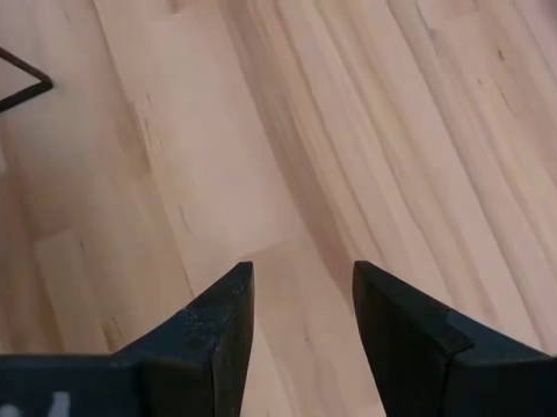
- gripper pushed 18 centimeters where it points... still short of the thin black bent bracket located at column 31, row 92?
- Yep.
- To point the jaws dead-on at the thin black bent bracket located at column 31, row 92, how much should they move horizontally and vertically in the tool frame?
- Left: 25.3 centimeters, up: 3.7 centimeters.
